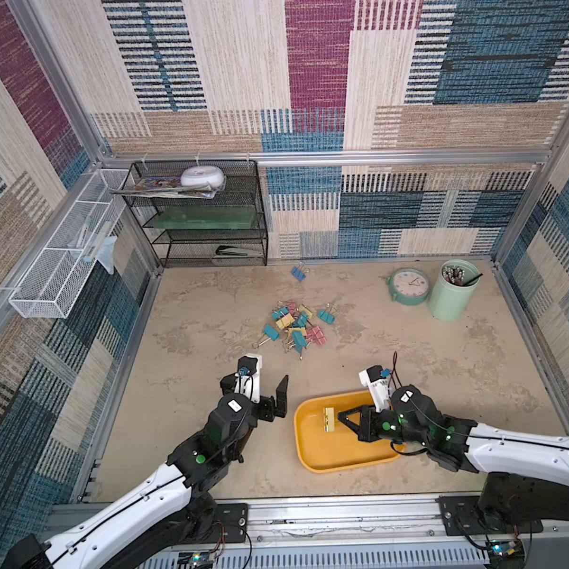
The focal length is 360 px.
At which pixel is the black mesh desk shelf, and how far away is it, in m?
(207, 213), 1.091 m
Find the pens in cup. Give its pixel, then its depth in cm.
(456, 276), 95.1 cm
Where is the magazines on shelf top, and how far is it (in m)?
(166, 186), 0.933 m
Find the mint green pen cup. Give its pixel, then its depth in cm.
(450, 297), 99.0 cm
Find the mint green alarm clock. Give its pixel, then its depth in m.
(406, 286), 1.125 m
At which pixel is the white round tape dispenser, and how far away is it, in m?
(197, 177), 0.913 m
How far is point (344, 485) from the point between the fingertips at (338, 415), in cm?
15.9
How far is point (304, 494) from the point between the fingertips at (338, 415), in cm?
18.8
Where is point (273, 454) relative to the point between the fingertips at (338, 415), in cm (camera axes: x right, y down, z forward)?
-15.0, 10.7, 5.0
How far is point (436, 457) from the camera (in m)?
0.62
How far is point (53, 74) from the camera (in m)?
0.77
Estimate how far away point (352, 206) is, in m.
1.11
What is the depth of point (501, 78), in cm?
82.8
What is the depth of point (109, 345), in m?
1.00
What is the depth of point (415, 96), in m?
0.85
